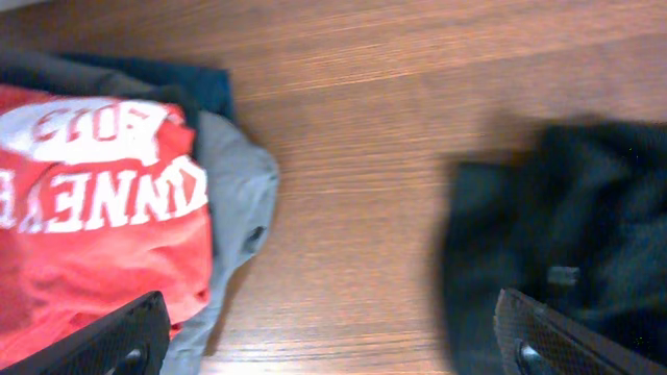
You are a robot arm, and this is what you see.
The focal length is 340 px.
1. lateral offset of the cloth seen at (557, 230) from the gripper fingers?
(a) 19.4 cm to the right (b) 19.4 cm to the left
a
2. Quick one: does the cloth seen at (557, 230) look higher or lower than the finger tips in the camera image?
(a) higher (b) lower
a
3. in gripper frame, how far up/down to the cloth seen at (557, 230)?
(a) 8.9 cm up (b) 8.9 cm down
b
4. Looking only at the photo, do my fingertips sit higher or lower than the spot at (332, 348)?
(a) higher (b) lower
a
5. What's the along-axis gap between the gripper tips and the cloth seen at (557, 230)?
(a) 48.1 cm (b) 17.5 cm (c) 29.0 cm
b
